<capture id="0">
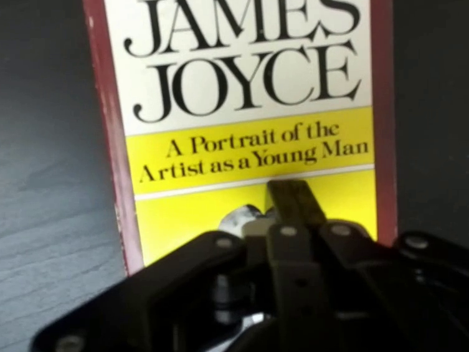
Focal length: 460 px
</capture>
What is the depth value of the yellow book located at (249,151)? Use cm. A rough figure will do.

About 17 cm.

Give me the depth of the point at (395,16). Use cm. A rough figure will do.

About 18 cm.

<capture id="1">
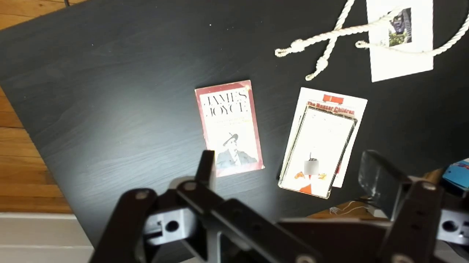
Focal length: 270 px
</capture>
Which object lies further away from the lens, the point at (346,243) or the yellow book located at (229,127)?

The yellow book located at (229,127).

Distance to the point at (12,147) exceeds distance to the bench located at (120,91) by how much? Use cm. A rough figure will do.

About 46 cm.

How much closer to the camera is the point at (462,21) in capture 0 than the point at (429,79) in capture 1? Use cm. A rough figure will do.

36 cm.

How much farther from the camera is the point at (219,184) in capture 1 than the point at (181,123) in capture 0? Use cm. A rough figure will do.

40 cm.

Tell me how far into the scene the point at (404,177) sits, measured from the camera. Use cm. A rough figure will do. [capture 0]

About 19 cm.

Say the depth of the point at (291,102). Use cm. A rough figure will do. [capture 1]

About 53 cm.

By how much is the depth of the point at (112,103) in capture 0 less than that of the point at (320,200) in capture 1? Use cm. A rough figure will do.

43 cm.

